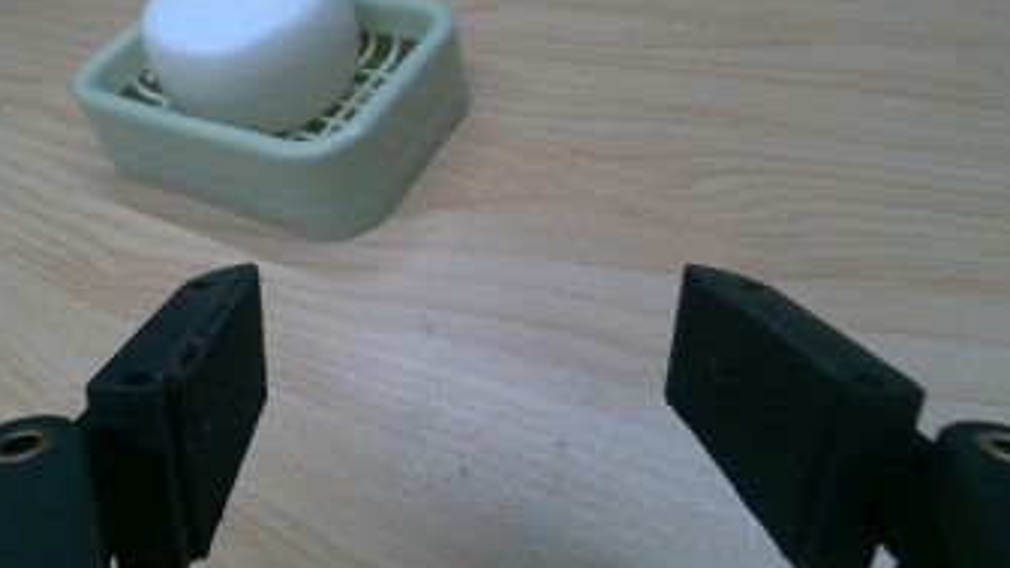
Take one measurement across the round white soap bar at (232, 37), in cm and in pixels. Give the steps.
Physical size ≈ 6.4 cm
Opposite edges: (142, 37), (356, 37)
Size in pixels = 356 - 142 = 214 px
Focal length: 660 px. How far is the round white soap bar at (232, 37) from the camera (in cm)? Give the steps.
Distance = focal length * physical size / size in pixels = 660 * 6.4 / 214 = 19.7 cm
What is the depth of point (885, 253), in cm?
16.4
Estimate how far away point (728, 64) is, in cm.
21.8
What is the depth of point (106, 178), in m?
0.24
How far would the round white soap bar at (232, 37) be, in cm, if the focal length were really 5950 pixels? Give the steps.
Distance = focal length * physical size / size in pixels = 5950 * 6.4 / 214 = 177.9 cm
